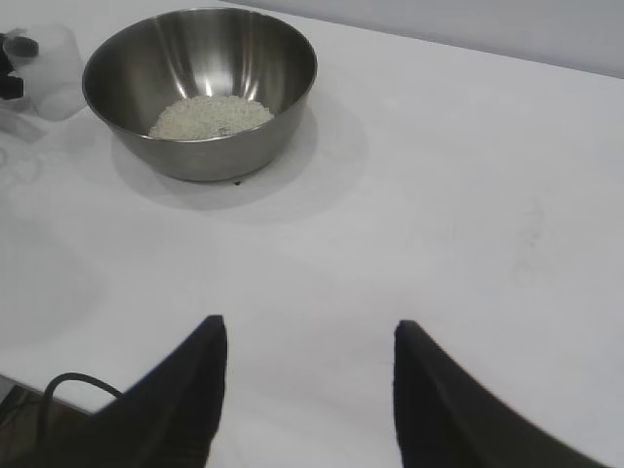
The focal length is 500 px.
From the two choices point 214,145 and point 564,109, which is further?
point 564,109

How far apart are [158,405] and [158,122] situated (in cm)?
44.8

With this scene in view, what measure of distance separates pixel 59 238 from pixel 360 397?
0.919 feet

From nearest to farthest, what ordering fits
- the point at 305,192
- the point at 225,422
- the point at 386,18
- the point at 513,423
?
the point at 513,423, the point at 225,422, the point at 305,192, the point at 386,18

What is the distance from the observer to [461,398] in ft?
0.28

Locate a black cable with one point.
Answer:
[70,375]

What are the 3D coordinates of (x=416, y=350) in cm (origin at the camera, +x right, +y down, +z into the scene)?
(2.1, 2.7, 10.5)

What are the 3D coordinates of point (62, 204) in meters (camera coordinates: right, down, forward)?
(-0.224, -0.017, 0.448)

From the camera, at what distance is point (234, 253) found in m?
0.42

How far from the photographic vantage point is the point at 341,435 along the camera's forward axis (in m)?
0.33

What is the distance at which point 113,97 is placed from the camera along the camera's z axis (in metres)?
0.45

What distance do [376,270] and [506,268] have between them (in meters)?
0.10

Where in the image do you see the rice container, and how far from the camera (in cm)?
(199, 88), 51.6 cm

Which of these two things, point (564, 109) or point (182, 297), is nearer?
point (182, 297)

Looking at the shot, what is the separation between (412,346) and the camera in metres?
0.11

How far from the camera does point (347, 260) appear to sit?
1.359 ft

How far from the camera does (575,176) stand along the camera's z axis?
479 mm

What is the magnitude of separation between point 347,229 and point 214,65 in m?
0.23

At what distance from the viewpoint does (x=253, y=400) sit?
34.1 centimetres
